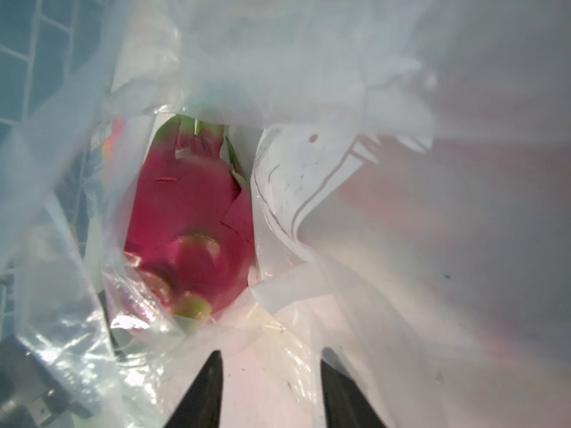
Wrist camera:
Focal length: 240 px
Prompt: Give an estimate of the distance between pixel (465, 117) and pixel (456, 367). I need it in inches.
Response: roughly 4.3 in

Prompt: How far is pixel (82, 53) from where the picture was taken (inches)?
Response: roughly 15.2 in

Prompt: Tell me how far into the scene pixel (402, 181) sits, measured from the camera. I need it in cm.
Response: roughly 13.4 cm

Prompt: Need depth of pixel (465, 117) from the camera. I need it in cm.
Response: roughly 12.2 cm

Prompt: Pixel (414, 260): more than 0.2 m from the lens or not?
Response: no

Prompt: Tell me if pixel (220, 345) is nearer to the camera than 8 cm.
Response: no

